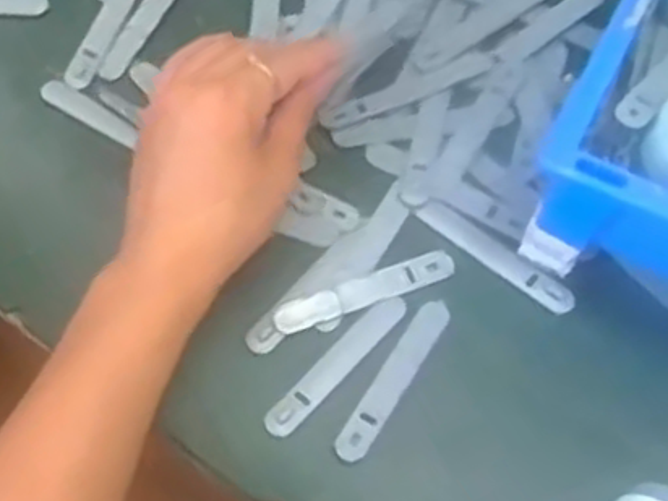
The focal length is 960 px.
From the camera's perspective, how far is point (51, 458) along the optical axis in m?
0.381

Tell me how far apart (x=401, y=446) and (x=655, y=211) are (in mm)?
148

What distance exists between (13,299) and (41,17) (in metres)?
0.172

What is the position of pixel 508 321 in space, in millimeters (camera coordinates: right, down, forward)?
(83, 36, 491)

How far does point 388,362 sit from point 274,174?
10.5cm

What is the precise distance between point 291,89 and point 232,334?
0.117 meters

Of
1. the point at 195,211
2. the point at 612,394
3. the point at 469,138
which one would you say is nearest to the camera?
the point at 195,211

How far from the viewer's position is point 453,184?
51.8 cm

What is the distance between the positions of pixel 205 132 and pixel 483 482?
0.673 feet

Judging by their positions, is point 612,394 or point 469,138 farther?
point 469,138

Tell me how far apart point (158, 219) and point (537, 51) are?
0.799 ft

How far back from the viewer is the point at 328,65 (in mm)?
474

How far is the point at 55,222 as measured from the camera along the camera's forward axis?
1.581 feet

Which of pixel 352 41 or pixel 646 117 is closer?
pixel 646 117

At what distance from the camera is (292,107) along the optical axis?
0.461 m

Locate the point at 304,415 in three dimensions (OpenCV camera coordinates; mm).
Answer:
(-15, 78, 452)

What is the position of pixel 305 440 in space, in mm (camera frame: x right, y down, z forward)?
(-14, 89, 447)

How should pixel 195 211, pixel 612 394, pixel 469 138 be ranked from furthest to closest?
pixel 469 138
pixel 612 394
pixel 195 211

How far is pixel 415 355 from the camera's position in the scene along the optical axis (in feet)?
1.553

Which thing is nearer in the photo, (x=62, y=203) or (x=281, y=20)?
(x=62, y=203)

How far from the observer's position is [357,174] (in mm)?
514

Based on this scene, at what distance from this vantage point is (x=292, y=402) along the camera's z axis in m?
0.455

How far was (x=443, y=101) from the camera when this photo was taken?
1.770ft
